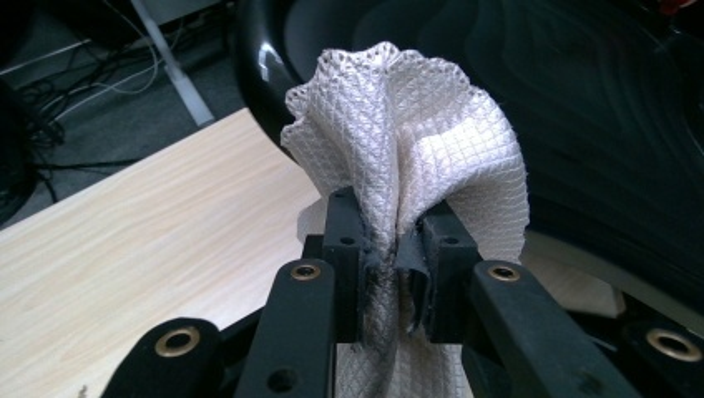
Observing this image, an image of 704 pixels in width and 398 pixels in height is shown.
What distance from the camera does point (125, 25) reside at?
1.633 meters

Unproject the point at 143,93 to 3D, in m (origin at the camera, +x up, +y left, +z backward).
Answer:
(0.462, 0.909, -1.564)

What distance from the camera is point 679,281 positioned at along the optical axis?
14.3 centimetres

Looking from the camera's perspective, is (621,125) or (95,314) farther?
(95,314)

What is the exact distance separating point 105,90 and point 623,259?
196.8 centimetres

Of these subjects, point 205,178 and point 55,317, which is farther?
point 205,178

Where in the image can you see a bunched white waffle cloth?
(415,166)

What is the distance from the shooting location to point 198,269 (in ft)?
1.058

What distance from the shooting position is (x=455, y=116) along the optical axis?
99 mm

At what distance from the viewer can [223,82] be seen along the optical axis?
5.126 feet

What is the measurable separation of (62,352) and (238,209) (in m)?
0.180

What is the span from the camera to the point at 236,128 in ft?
1.415

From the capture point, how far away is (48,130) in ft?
4.160

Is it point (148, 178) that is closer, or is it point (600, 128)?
point (600, 128)

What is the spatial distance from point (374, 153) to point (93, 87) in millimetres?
1999

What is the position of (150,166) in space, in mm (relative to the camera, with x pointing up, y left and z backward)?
(37, 228, -405)

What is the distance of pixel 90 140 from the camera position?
141.4 centimetres

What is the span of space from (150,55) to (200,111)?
61.1 centimetres
